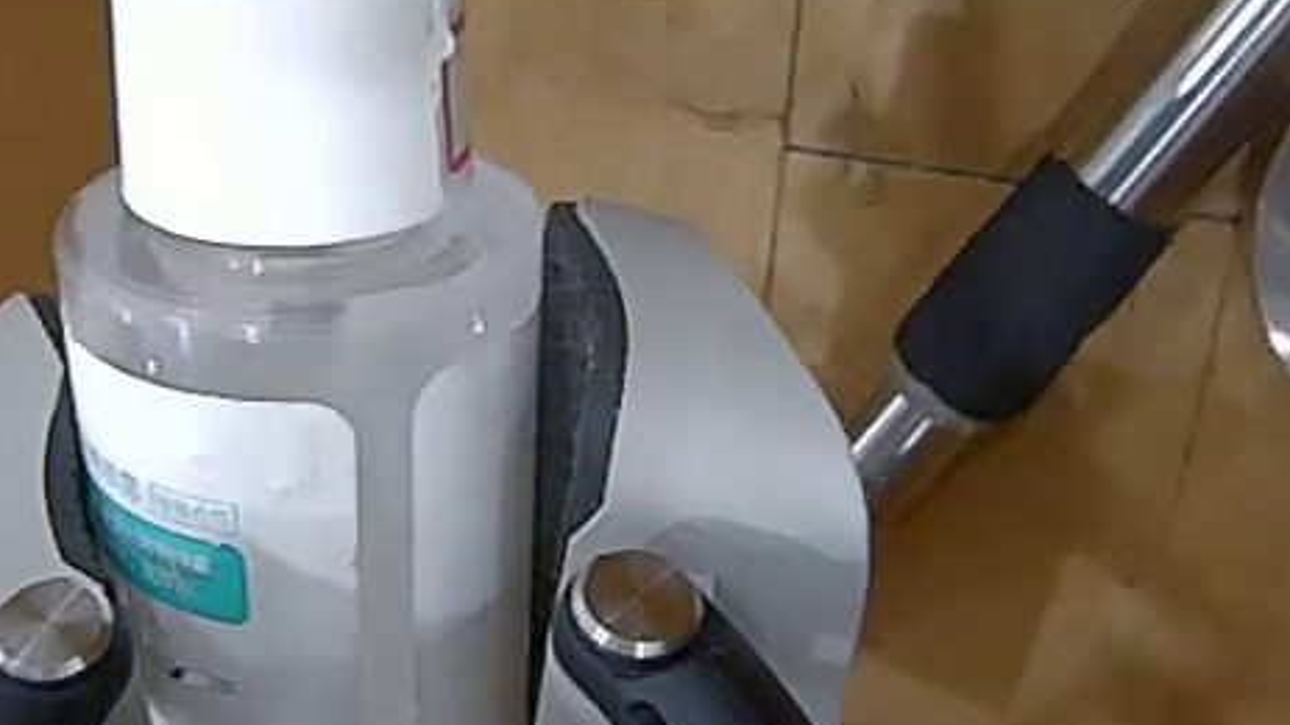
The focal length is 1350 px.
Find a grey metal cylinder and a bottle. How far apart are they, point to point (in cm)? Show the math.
Grey metal cylinder: pixel (1218, 59), depth ≈ 14.9 cm
Bottle: pixel (302, 285), depth ≈ 9.0 cm
Offset across the image ≈ 10.0 cm
Depth offset = 14.9 - 9.0 = 5.9 cm
Straight-line distance = sqrt(offset across the image^2 + depth offset^2) = sqrt(10.0^2 + 5.9^2) = 11.6 cm
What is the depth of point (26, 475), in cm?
9.8
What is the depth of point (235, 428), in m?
0.090
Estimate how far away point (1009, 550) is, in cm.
19.2
